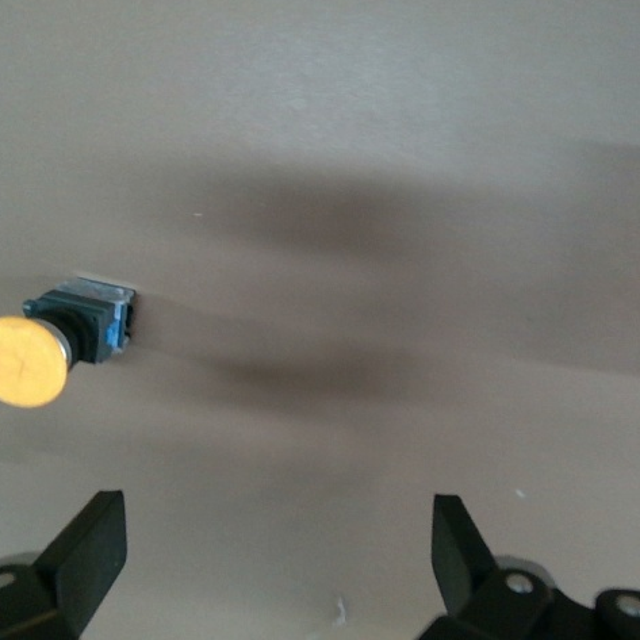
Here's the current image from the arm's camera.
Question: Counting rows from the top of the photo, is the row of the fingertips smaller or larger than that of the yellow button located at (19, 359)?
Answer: Larger.

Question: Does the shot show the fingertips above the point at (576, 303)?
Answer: No.

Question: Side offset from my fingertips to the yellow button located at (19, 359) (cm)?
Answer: Left by 10.8cm.

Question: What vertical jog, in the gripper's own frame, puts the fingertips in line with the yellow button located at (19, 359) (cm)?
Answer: Up by 3.8cm.

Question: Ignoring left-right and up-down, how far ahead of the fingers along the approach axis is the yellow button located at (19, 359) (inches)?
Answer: 2.0in.

